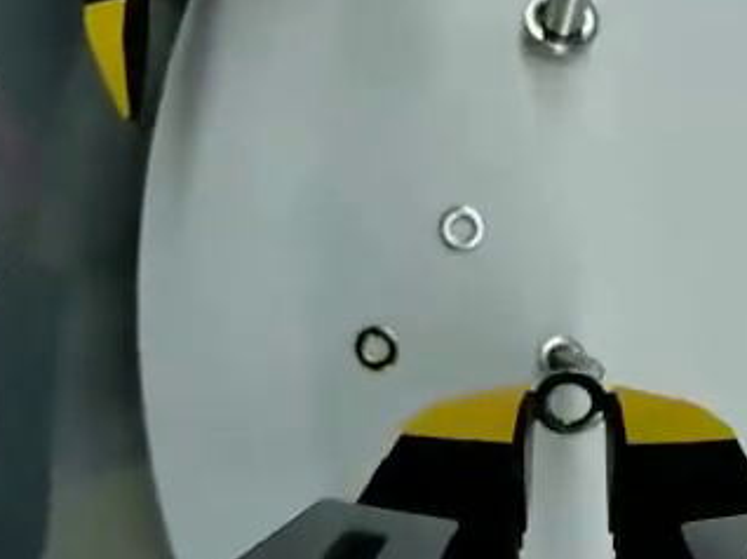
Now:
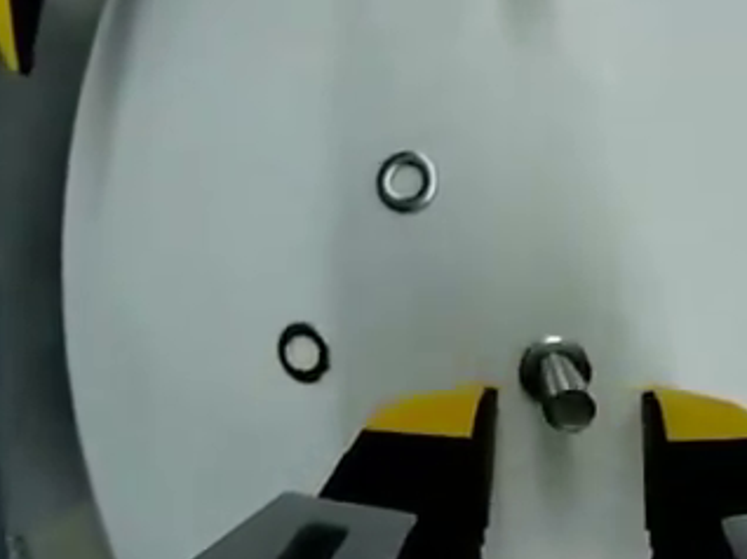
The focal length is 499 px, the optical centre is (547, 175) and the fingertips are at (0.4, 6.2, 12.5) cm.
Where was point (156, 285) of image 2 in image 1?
[237, 292]
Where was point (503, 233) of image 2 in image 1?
[530, 270]
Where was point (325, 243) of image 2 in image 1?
[394, 269]
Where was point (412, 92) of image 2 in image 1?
[463, 159]
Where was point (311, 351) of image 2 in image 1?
[381, 347]
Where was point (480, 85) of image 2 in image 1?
[517, 160]
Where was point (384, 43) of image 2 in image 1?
[443, 118]
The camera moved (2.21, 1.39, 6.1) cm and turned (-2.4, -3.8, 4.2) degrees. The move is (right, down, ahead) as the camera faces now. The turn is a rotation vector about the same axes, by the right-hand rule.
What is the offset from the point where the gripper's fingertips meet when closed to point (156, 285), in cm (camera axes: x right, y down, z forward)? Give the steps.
In image 1: (237, 292)
Lens distortion: too large to triangulate
Estimated depth ≈ 13.6 cm
Right of the camera ≈ -14.1 cm
Down from the camera ≈ 4.0 cm
Offset = (right, down, depth) - fingertips = (-14.1, 4.0, 13.6) - (0.4, 6.2, 12.5) = (-14.5, -2.2, 1.1) cm
Would the fingertips close on that exact spot? no
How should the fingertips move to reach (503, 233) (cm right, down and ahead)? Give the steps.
In image 1: (530, 270)
Lens distortion: small
With the camera's turn undone = (530, 270) rotated by (2.4, 3.8, -4.2) degrees = (569, 248)
Shift in x = 569 - 503 = 66 px
Pixels from centre = 569 - 547 = 22 px
Depth = (focal length × move right - pixels from centre × move ahead) / shift = (499 × 2.21 - 22 × 6.1) / 66 = (1102.79 - 134.2) / 66 = 968.59 / 66 = 14.7 cm
Right of the camera = (x - centre x) × depth / focal length = (503 - 547) × 14.7 / 499 = -1.3 cm
Down from the camera = (y - centre y) × depth / focal length = (233 - 175) × 14.7 / 499 = 1.7 cm
Offset = (right, down, depth) - fingertips = (-1.3, 1.7, 14.7) - (0.4, 6.2, 12.5) = (-1.7, -4.5, 2.2) cm
Would the fingertips close on that exact spot? no
